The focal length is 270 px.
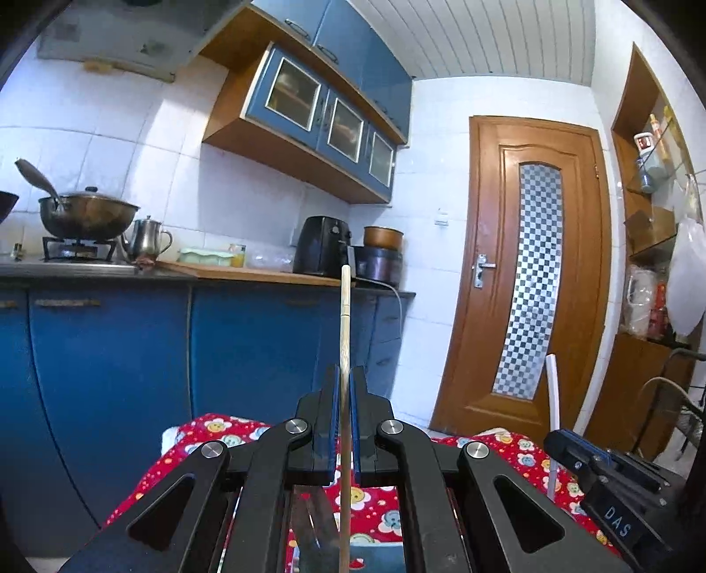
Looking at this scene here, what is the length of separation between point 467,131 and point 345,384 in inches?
69.92

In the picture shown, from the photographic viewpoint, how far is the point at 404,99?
4.582 feet

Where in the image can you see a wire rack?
[675, 406]

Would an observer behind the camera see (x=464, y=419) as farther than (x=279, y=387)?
Yes

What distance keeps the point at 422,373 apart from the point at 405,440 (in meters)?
1.54

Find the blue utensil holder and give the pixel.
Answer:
(380, 560)

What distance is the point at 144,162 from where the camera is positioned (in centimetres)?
69.6

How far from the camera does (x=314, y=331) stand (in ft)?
2.94

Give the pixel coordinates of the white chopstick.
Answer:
(553, 397)

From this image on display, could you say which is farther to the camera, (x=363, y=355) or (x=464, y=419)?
(x=464, y=419)

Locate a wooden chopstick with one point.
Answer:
[344, 326]

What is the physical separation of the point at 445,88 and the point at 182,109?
1625 mm

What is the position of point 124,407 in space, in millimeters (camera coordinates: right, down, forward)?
(-470, 224, 399)

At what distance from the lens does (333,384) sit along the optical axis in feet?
0.34

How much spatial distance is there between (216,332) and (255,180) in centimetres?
85.3

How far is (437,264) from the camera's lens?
1461 mm

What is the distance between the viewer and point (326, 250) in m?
1.17

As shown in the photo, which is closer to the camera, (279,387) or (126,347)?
(126,347)

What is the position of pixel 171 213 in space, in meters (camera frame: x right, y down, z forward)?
(-0.668, -0.338, 0.847)

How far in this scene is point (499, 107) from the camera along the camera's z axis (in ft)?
3.86

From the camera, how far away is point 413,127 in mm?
1502
